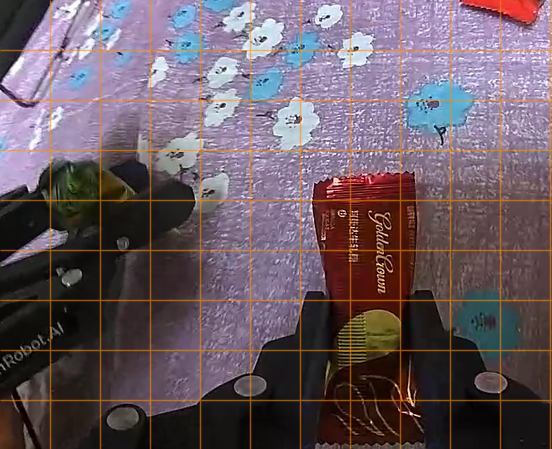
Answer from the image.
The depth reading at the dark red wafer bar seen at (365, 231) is 13.0 cm.
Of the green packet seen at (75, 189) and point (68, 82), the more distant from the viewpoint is point (68, 82).
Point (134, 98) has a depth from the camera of 26.1 cm.
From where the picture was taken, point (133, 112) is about 25.6 cm away.
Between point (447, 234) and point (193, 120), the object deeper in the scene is point (193, 120).
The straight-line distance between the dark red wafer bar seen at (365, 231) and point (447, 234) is 3.5 cm.
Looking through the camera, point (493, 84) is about 14.8 cm away.
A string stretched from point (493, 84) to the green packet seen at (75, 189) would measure 17.0 cm.
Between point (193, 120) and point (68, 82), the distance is 18.6 cm.
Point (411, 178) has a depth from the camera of 13.2 cm.
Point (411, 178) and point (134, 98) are 20.0 cm apart.
